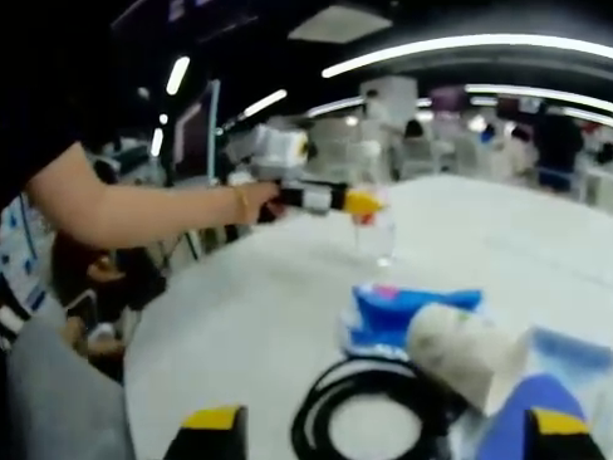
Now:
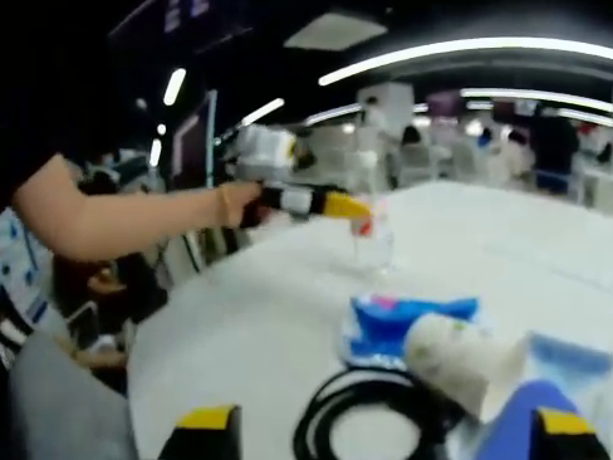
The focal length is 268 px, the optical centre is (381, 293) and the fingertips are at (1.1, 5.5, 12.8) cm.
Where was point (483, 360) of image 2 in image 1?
[487, 351]
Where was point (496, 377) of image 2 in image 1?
[501, 369]
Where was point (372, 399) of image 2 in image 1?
[372, 389]
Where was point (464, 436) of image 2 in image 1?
[466, 429]
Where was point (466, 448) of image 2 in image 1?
[469, 440]
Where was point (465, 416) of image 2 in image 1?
[468, 408]
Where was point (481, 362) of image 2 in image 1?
[486, 353]
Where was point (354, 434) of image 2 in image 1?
[354, 424]
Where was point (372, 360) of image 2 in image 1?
[373, 349]
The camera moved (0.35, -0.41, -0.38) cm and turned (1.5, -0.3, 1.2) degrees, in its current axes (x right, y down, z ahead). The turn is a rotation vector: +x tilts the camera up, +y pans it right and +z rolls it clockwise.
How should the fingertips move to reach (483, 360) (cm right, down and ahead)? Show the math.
In image 1: (487, 351)
Lens distortion: small
Without the rotation = (487, 351) rotated by (-1.5, 0.3, -1.2) degrees = (491, 356)
Parallax in x = 491 - 483 = 8 px, too small to triangulate
Depth: about 15.4 cm
Right of the camera: about 6.3 cm
Down from the camera: about 4.1 cm
Offset = (right, down, depth) - fingertips = (6.3, 4.1, 15.4) - (1.1, 5.5, 12.8) = (5.2, -1.4, 2.6) cm
Between the fingers? no
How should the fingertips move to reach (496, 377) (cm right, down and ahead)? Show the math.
In image 1: (501, 369)
Lens distortion: too large to triangulate
Depth: about 14.6 cm
Right of the camera: about 7.0 cm
Down from the camera: about 5.1 cm
Offset = (right, down, depth) - fingertips = (7.0, 5.1, 14.6) - (1.1, 5.5, 12.8) = (5.9, -0.4, 1.8) cm
Between the fingers? no
